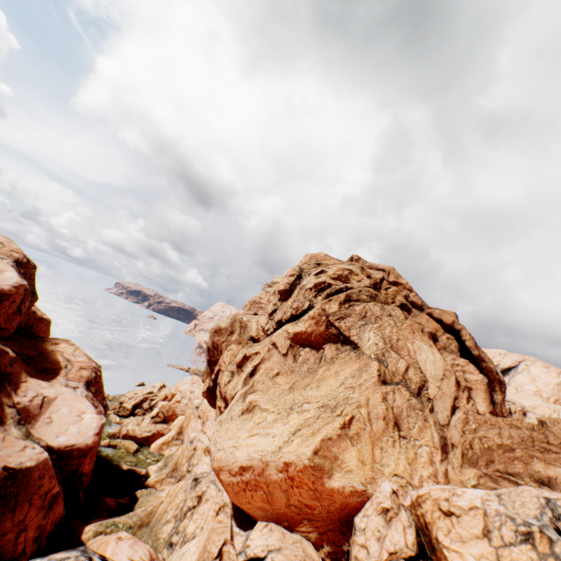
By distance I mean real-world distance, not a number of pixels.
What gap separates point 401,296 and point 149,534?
33.0 metres

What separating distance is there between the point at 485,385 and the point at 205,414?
34.7 metres

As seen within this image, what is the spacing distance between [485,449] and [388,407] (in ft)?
25.2

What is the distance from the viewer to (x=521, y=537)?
43.8 ft

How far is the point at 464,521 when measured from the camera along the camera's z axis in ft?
47.9

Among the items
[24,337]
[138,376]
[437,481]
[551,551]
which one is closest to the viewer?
[551,551]

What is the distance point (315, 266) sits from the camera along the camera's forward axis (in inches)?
1351

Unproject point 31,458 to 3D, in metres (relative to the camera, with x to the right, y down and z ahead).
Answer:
(-16.27, 11.68, 18.36)

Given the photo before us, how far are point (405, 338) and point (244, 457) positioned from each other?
17.7 m

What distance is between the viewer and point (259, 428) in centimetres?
2117

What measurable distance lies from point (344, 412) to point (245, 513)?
10.2 metres

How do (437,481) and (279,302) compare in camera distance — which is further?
(279,302)

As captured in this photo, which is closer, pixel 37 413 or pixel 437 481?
pixel 437 481

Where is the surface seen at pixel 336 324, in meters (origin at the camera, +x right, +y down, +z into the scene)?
(5.40, 4.30, 27.22)

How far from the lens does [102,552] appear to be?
17.6 m

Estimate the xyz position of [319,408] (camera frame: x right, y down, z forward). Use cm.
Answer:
(304, 992, 2183)

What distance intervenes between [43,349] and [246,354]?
21.6 m

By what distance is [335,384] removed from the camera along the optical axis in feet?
76.8

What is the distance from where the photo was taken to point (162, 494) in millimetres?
26328

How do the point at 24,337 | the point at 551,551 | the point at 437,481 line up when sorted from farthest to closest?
1. the point at 24,337
2. the point at 437,481
3. the point at 551,551

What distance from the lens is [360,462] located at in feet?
63.1

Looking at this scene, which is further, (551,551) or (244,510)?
(244,510)

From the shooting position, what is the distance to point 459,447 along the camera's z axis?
2261 centimetres
